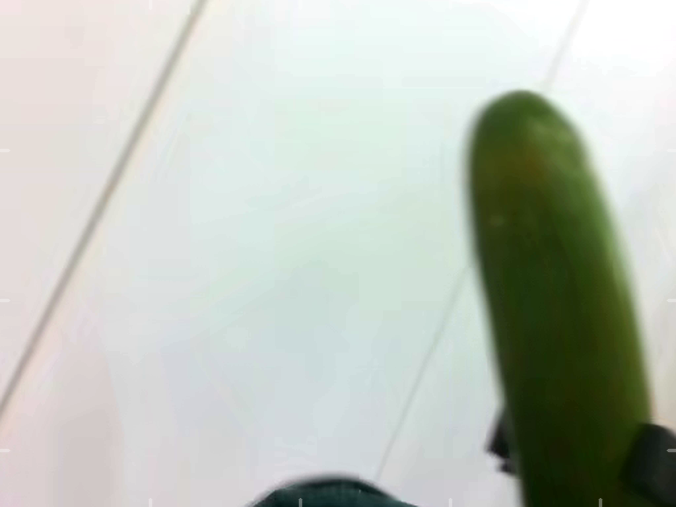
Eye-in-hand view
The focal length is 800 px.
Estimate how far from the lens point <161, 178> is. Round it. 39 cm
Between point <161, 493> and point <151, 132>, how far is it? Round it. 21 cm
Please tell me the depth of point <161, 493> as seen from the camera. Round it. 46 cm
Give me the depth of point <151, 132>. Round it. 38 cm
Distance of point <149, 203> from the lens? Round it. 39 cm
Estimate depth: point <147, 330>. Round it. 42 cm
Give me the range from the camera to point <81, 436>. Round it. 40 cm
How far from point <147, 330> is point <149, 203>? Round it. 7 cm
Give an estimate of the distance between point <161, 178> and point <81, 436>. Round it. 13 cm
